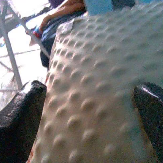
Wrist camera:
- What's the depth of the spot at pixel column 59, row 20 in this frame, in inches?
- Approx. 34.5 in.
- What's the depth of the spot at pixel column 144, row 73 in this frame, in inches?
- Approx. 4.4 in.
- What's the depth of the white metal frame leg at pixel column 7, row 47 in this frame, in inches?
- Approx. 21.1 in.
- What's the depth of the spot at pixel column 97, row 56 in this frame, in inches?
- Approx. 5.8 in.
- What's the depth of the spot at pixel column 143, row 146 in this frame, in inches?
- Approx. 3.3 in.
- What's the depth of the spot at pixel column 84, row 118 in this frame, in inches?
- Approx. 4.2 in.
